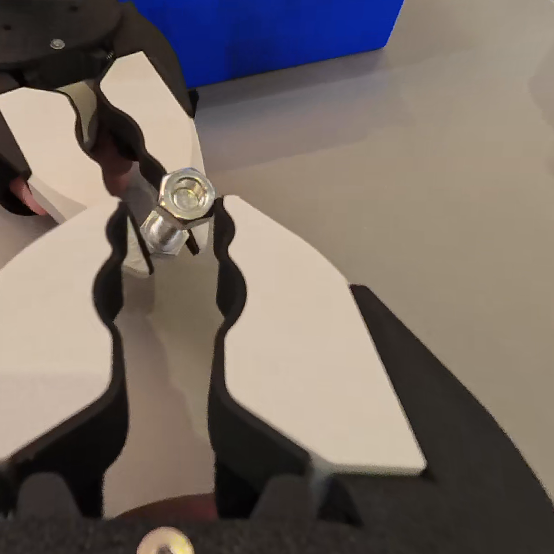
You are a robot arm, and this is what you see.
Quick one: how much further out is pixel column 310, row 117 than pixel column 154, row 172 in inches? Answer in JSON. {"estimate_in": 7}
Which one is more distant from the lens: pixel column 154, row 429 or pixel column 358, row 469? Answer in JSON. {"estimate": "pixel column 154, row 429"}
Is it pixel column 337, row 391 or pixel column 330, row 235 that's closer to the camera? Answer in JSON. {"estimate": "pixel column 337, row 391"}
